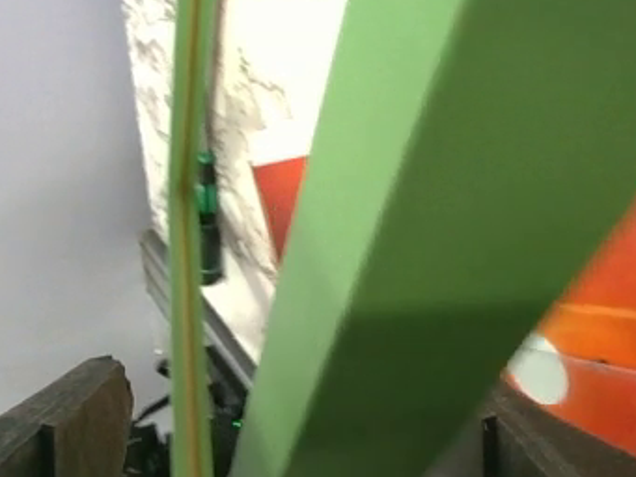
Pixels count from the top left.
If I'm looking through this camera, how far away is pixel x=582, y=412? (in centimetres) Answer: 21.6 centimetres.
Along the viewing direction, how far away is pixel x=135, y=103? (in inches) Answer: 27.2 inches.
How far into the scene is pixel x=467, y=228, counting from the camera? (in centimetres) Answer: 7.1 centimetres.
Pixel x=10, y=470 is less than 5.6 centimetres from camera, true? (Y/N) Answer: N.
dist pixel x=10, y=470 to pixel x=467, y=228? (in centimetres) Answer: 6.0 centimetres.
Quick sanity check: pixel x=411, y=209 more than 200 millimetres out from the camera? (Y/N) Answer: N.
